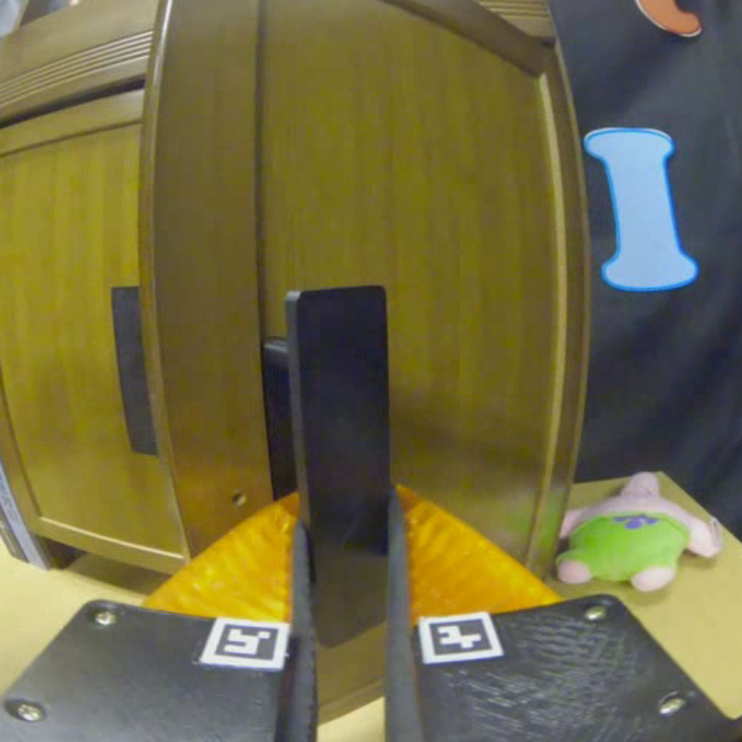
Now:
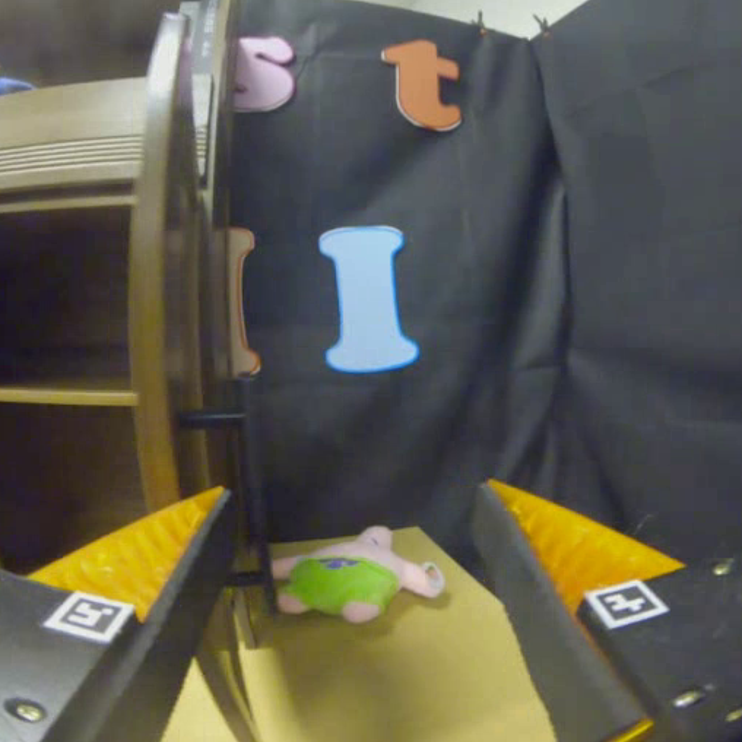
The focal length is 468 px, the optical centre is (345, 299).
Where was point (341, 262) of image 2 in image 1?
[611, 165]
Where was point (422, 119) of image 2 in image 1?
[666, 23]
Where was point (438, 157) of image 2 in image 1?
[689, 62]
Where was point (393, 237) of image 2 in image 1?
[662, 142]
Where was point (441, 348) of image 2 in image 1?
[717, 268]
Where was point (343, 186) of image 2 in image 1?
[600, 84]
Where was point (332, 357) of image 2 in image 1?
[608, 272]
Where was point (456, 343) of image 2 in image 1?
[730, 264]
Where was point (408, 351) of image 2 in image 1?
[687, 269]
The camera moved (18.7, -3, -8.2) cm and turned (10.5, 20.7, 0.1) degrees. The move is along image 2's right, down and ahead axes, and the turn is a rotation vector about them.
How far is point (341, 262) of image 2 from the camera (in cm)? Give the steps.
Same point in image 1: (611, 165)
Lens distortion: too large to triangulate
Depth by eye ≈ 87.4 cm
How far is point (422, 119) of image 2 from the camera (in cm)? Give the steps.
Same point in image 1: (666, 23)
Lens distortion: too large to triangulate
Depth by eye ≈ 97.5 cm
